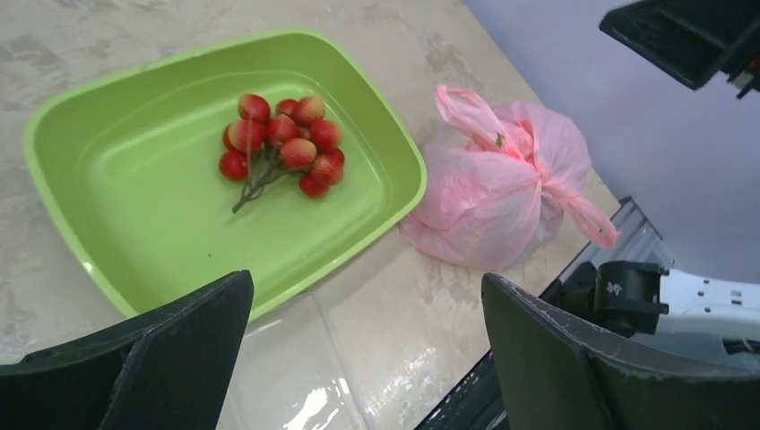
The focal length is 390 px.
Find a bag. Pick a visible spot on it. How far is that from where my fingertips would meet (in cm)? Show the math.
Where the fingertips would meet: pixel (365, 281), depth ≈ 14.8 cm
Bag: pixel (507, 170), depth ≈ 45.7 cm
Ahead = object depth − fingertip depth = 45.7 − 14.8 = 30.9 cm
Right of the fingertips ≈ 15.2 cm
Down from the fingertips ≈ -8.1 cm
Total distance = √(ahead² + right² + down²) = √(30.9² + 15.2² + (-8.1)²) = 35.4 cm
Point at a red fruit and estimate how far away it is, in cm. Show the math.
Position in the image: (254, 111)
Edges: (238, 108), (270, 108)
Apparent span = 270 − 238 = 32 px
Real span ≈ 3.5 cm
Depth = focal length × real span / apparent span = 390 × 3.5 / 32 = 42.7 cm
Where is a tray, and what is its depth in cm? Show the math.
Position in the image: (122, 138)
Edges: (74, 253), (371, 84)
Apparent span = √((371 − 74)² + (253 − 84)²) = 342 px
Real span ≈ 36.0 cm
Depth = focal length × real span / apparent span = 390 × 36.0 / 342 = 41.1 cm
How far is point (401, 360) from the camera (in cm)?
46.7
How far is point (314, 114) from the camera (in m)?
0.462
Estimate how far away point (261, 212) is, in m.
0.464
